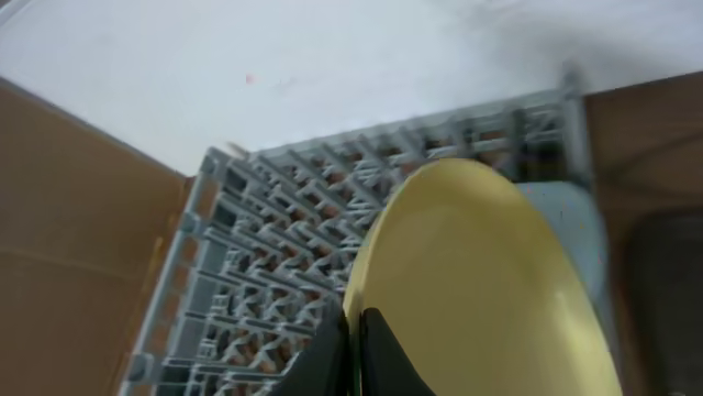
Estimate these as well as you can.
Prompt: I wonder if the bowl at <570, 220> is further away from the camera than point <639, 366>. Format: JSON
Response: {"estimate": false}

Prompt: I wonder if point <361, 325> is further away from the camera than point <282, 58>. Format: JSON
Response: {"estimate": false}

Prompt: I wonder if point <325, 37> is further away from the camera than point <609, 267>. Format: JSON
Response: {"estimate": true}

